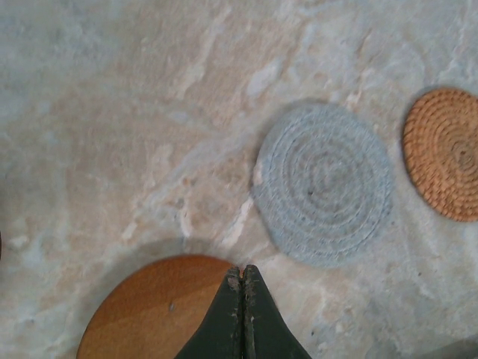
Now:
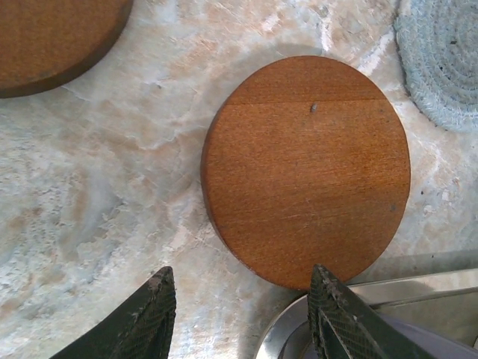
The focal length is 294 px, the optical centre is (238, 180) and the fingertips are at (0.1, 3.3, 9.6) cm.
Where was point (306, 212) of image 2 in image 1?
out of view
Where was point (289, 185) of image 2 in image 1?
out of view
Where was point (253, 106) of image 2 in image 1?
[112, 324]
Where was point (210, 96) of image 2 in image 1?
[82, 313]
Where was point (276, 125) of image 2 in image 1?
[137, 333]
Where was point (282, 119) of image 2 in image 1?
[142, 326]
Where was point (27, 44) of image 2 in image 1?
out of view
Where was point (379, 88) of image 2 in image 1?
[236, 265]
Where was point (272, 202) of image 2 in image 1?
out of view
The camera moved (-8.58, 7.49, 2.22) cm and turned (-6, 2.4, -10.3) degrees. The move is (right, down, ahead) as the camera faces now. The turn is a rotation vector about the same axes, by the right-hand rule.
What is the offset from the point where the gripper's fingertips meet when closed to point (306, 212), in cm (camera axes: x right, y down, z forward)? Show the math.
Same point in image 1: out of view, so can't triangulate
Estimated depth ≈ 13.5 cm
Right of the camera = (x - centre x) * depth / focal length = (306 - 238) * 13.5 / 294 = 3.1 cm
Down from the camera = (y - centre y) * depth / focal length = (212 - 180) * 13.5 / 294 = 1.5 cm
From the fingertips = (right, down, depth) - fingertips = (3.1, 1.5, 13.5) - (0.1, 3.3, 9.6) = (3.0, -1.8, 3.9) cm
If I closed now, would that point be between the fingertips? no
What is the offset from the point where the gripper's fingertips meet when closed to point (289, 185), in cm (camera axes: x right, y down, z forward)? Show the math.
Same point in image 1: out of view, so can't triangulate
Estimated depth ≈ 13.2 cm
Right of the camera = (x - centre x) * depth / focal length = (289 - 238) * 13.2 / 294 = 2.3 cm
Down from the camera = (y - centre y) * depth / focal length = (185 - 180) * 13.2 / 294 = 0.2 cm
From the fingertips = (right, down, depth) - fingertips = (2.3, 0.2, 13.2) - (0.1, 3.3, 9.6) = (2.2, -3.1, 3.6) cm
If I closed now, would that point be between the fingertips? no
